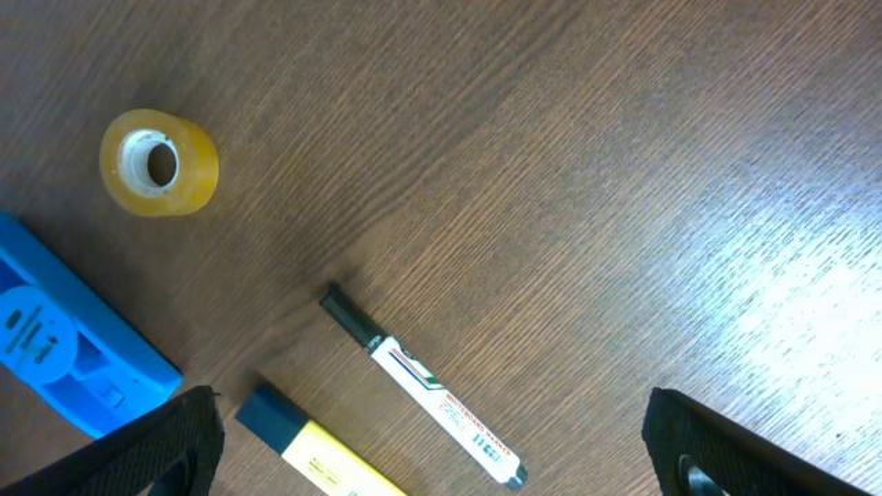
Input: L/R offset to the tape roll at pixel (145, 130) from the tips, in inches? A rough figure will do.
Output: Left 6 inches
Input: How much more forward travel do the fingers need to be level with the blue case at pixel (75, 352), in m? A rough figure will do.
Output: 0.12 metres
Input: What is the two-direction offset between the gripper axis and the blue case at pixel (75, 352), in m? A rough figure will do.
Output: Left 0.19 metres; down 0.08 metres
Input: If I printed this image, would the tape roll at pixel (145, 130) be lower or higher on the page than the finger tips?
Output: Higher
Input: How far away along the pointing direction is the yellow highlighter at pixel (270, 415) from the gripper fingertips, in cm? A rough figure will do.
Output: 10 centimetres
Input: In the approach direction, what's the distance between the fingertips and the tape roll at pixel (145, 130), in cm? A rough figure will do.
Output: 16 centimetres
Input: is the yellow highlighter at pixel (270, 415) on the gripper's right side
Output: No
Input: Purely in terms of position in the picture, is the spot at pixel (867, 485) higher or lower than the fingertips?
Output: Lower
